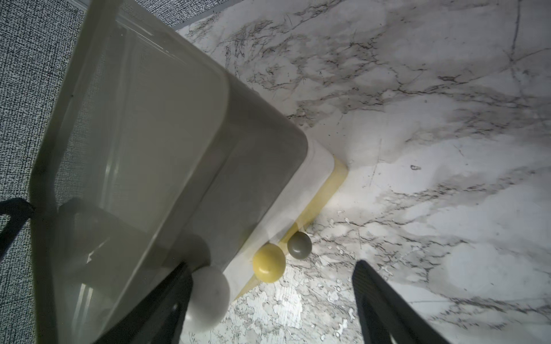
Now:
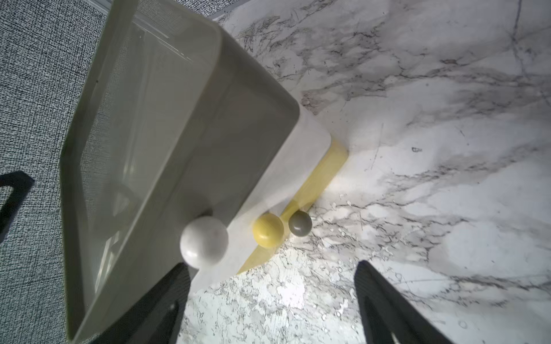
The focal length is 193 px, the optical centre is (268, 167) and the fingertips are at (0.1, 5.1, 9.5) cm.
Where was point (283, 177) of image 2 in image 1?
[286, 207]
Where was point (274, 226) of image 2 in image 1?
[276, 261]
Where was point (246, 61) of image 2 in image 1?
[254, 103]
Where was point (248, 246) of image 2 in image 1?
[246, 275]
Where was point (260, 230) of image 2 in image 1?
[261, 265]
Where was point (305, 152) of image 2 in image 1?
[309, 181]
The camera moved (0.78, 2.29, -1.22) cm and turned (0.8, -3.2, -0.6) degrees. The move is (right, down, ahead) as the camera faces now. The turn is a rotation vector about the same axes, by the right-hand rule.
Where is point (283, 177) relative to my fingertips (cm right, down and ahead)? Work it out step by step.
Match in image 1: (286, 207)
Lens distortion: small
With the camera's turn undone = (286, 207) rotated by (-0.8, 3.2, 0.6) degrees = (297, 210)
Parallax in y = 210 − 177 = 33 px
Pixels from centre = 210 − 167 = 43 px
Depth = (focal length × move down − pixels from centre × move ahead) / parallax = (193 × 2.29 − 43 × (-1.22)) / 33 = (441.97 − (-52.46)) / 33 = 494.43 / 33 = 15.0 cm
Right of the camera = (x − centre x) × depth / focal length = (283 − 268) × 15.0 / 193 = 1.2 cm
Down from the camera = (y − centre y) × depth / focal length = (177 − 167) × 15.0 / 193 = 0.8 cm
From the fingertips = (right, down, depth) − fingertips = (1.2, 0.8, 15.0) − (0.1, 5.1, 9.5) = (1.1, -4.3, 5.5) cm
If I closed now, would that point be between the fingertips? no
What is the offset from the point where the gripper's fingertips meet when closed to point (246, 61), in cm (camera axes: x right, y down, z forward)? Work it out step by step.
Match in image 1: (254, 103)
Lens distortion: small
With the camera's turn undone = (254, 103) rotated by (-0.8, 3.2, 0.6) degrees = (265, 106)
Parallax in y = 106 − 61 = 45 px
Pixels from centre = 106 − 167 = -61 px
Depth = (focal length × move down − pixels from centre × move ahead) / parallax = (193 × 2.29 − (-61) × (-1.22)) / 45 = (441.97 − 74.42) / 45 = 367.55 / 45 = 8.2 cm
Right of the camera ≈ -0.9 cm
Down from the camera ≈ -4.2 cm
From the fingertips = (right, down, depth) − fingertips = (-0.9, -4.2, 8.2) − (0.1, 5.1, 9.5) = (-1.0, -9.3, -1.3) cm
If I closed now, would that point be between the fingertips? no
